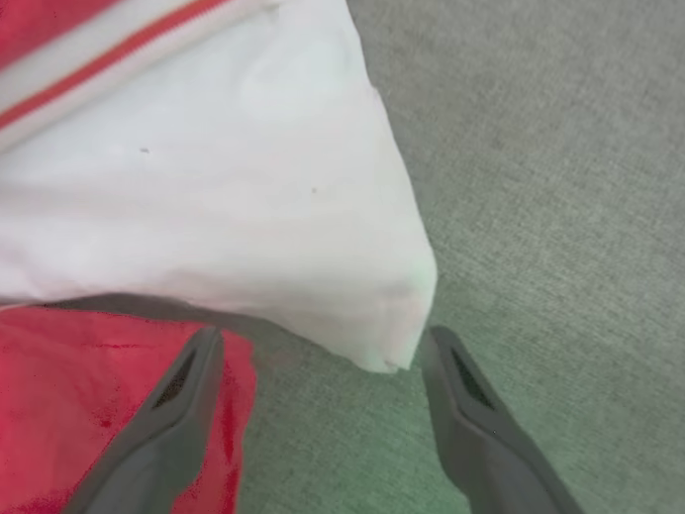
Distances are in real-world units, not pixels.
- distance between pixel (65, 195) and pixel (680, 146): 21.0 centimeters
- pixel (680, 146) camera range: 18.0 centimeters
- front-most of pixel (321, 463), pixel (505, 431): Pixel (505, 431)
- more remote of pixel (65, 195) and pixel (634, 139): Pixel (634, 139)
